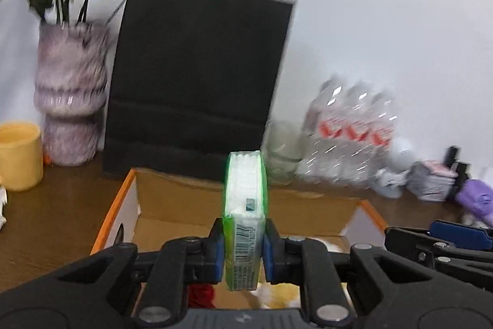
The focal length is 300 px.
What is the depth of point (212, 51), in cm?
43.4
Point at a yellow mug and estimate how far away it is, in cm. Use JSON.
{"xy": [12, 156], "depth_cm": 34.2}
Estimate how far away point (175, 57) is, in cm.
42.9
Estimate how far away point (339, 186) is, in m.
0.64
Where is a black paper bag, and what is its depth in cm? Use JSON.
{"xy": [195, 71], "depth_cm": 44.2}
